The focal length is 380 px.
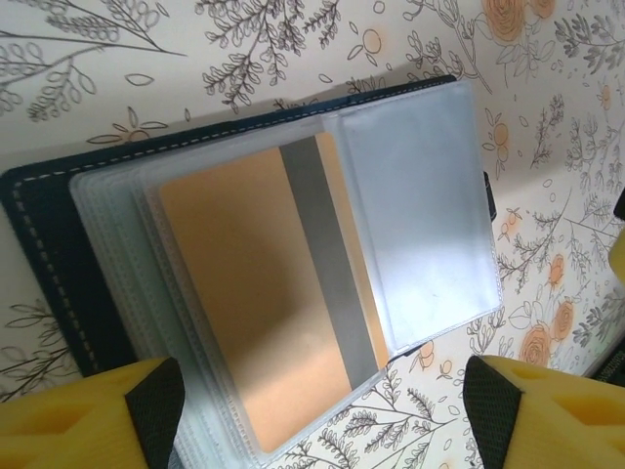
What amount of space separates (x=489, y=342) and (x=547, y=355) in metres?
0.07

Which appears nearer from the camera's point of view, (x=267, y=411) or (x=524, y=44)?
(x=267, y=411)

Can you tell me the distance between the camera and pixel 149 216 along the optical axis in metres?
0.09

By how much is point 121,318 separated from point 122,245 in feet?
0.06

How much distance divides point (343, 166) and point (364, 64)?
46mm

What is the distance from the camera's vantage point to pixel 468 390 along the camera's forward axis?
0.09m

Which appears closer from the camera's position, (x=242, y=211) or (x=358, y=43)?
(x=242, y=211)

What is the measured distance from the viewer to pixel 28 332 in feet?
0.29

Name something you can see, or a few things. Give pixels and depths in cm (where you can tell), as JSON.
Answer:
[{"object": "opened card holder", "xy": [44, 254], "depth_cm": 8.7}, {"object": "orange credit card", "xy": [244, 303], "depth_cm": 10.7}, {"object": "clear sleeve", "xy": [420, 205]}]

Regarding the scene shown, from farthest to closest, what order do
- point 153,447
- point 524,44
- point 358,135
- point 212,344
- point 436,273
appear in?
point 524,44 → point 436,273 → point 358,135 → point 212,344 → point 153,447

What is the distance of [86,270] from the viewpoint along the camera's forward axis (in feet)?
0.30

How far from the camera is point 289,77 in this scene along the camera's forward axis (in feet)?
0.41

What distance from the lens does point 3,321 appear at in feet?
0.28

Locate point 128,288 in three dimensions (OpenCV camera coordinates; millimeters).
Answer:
(-46, 13, 94)

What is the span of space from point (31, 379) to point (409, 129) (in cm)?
13.3

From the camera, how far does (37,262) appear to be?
87mm

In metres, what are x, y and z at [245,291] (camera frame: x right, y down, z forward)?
(-0.020, 0.016, 0.107)

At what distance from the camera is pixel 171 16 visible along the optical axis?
10.2cm
